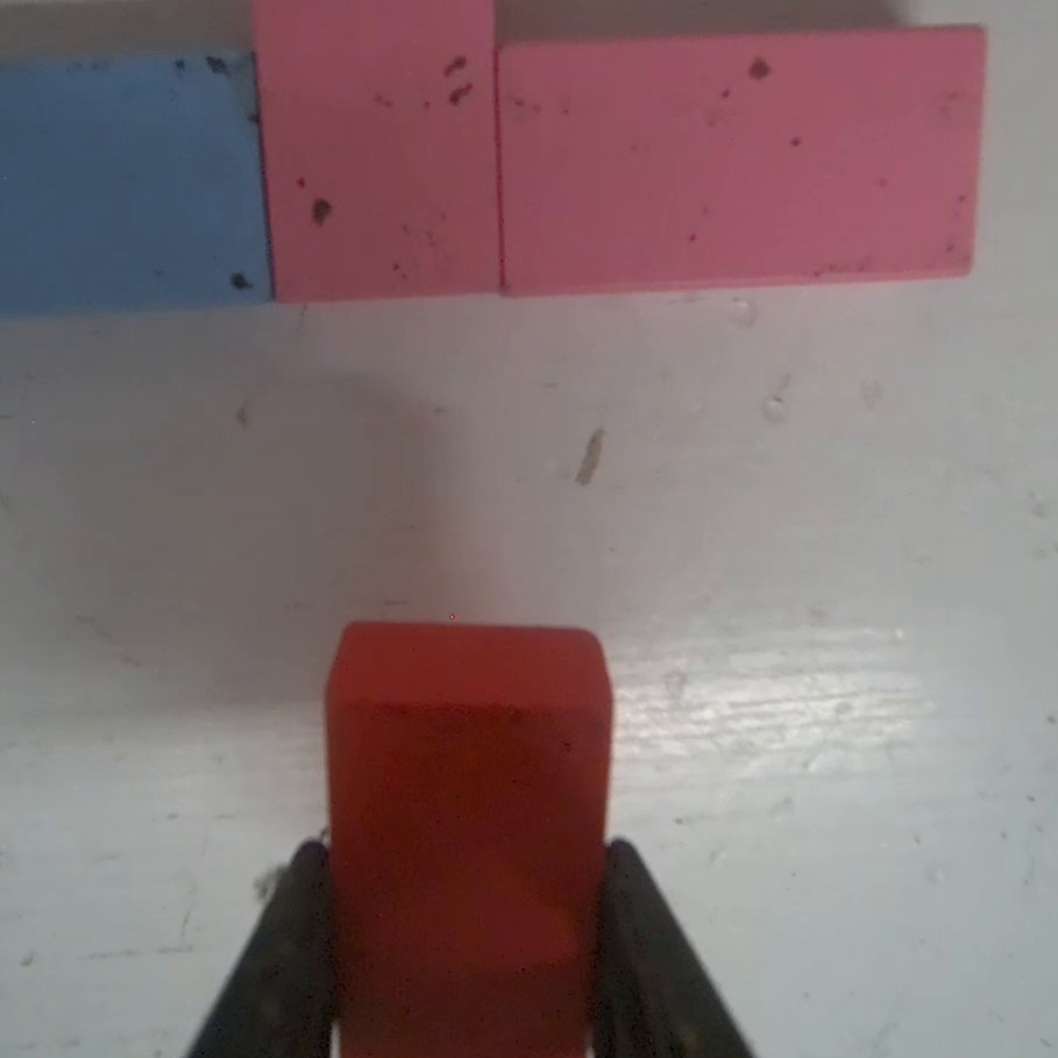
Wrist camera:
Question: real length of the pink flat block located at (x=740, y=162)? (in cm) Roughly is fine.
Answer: 6 cm.

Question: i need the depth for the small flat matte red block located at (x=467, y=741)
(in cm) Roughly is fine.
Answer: 8 cm.

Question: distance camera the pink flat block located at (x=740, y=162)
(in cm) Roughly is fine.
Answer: 10 cm.

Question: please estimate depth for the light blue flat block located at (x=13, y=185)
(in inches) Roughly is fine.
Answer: 4 in.

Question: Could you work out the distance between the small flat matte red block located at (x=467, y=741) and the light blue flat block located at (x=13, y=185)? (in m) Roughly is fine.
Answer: 0.08 m.

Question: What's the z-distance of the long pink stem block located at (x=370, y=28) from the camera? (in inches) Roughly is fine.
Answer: 4 in.

